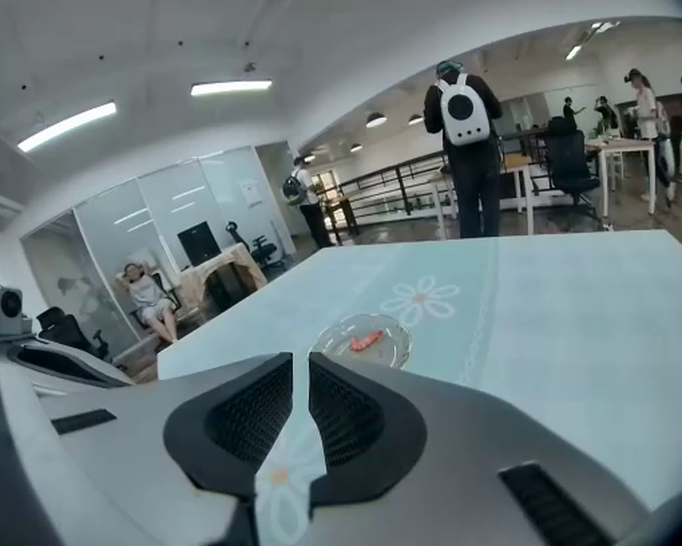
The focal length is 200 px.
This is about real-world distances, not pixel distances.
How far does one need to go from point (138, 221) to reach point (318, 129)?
3489 mm

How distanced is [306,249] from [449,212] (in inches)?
97.32

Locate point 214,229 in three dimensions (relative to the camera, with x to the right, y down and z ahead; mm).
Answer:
(-2038, -685, 2819)

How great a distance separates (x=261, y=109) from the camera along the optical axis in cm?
295.5

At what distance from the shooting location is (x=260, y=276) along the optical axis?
8.682 feet

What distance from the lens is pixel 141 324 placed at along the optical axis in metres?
1.68

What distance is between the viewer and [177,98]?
1899 millimetres

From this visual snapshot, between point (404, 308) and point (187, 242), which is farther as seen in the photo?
point (187, 242)

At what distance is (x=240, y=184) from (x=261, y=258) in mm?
1416

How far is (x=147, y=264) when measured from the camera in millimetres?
2177

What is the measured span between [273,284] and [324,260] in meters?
0.22

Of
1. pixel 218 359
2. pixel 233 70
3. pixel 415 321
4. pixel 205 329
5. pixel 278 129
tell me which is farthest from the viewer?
pixel 278 129

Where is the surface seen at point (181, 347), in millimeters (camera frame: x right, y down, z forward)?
(-474, 241, 487)

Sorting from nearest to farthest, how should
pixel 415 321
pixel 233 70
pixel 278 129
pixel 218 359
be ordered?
pixel 415 321 → pixel 218 359 → pixel 233 70 → pixel 278 129

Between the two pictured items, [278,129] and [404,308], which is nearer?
[404,308]

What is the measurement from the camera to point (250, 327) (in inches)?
19.89

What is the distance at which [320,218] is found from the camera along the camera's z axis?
2.90 meters

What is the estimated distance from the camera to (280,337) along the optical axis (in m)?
0.43

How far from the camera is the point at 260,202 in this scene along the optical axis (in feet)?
10.80

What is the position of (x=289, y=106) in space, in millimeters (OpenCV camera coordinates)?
(-932, -3337, 3172)

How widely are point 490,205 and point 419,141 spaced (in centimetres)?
377.5

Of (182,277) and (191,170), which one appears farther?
(191,170)

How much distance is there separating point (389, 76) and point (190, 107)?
10.559ft
